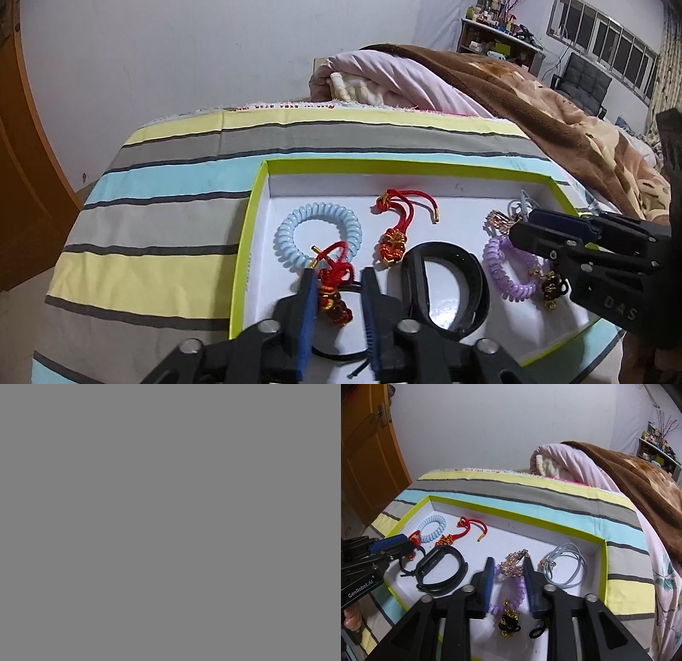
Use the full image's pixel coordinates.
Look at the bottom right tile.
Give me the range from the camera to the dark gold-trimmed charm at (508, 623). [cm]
9.2 cm
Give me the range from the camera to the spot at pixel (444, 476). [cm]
32.9 cm
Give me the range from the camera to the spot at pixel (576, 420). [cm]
92.8 cm
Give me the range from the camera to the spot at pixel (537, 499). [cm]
23.2 cm
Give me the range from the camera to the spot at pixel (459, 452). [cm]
102.1 cm
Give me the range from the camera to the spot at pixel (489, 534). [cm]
18.2 cm
